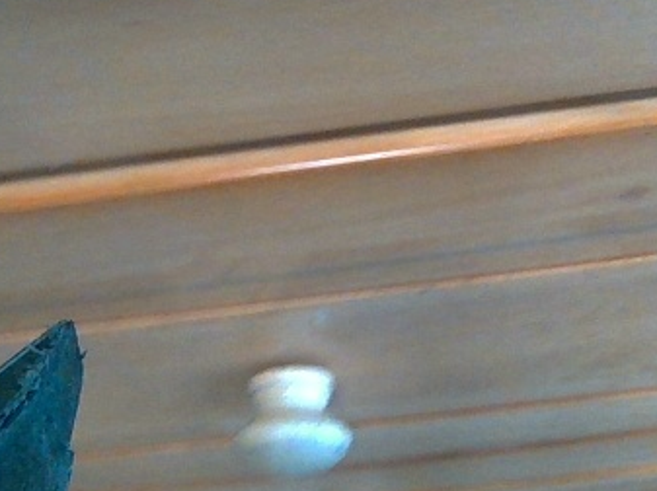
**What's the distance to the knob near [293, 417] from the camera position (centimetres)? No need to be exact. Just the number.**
17

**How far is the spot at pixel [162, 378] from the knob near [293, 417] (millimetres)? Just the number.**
30

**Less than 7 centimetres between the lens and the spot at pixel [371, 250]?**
No

